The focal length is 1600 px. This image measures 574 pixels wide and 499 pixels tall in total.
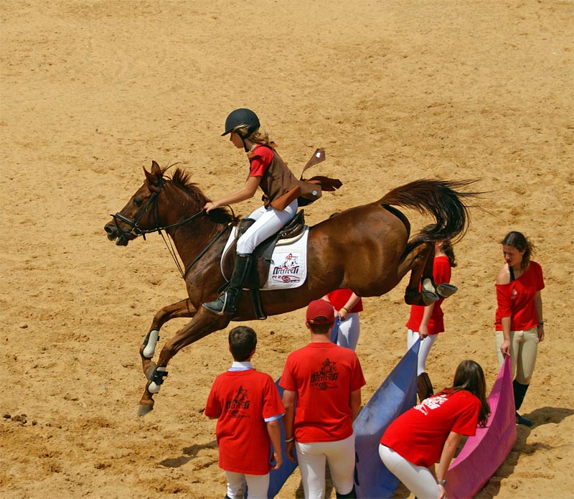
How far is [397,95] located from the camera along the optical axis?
116 ft

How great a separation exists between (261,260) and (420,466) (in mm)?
4804

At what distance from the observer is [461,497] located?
14492 millimetres

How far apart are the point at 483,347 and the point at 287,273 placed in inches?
213

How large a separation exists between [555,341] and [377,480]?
7.52m

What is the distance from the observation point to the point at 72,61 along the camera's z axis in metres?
38.2

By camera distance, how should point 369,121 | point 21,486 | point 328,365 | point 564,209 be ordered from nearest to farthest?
point 328,365, point 21,486, point 564,209, point 369,121

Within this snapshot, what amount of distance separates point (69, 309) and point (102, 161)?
8325mm

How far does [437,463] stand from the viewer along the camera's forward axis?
1634 centimetres

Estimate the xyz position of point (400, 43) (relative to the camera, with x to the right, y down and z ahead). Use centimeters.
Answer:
(277, -502, 3903)

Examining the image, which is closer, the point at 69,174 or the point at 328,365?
the point at 328,365

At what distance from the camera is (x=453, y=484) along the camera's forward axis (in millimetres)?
14273

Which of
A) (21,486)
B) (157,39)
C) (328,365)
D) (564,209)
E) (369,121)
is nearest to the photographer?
(328,365)

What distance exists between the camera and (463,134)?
3237 cm

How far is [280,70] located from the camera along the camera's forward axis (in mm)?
37250

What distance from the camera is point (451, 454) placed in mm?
13094

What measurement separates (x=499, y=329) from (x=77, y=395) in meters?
5.11

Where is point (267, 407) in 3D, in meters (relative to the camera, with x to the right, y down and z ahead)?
(-0.15, 1.24, 12.59)

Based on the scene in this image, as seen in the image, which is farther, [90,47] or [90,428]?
[90,47]

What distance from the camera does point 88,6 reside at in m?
42.3

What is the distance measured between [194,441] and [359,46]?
2243 cm

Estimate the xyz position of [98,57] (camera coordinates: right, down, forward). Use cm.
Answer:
(-452, -460, 3844)

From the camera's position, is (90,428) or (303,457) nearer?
(303,457)
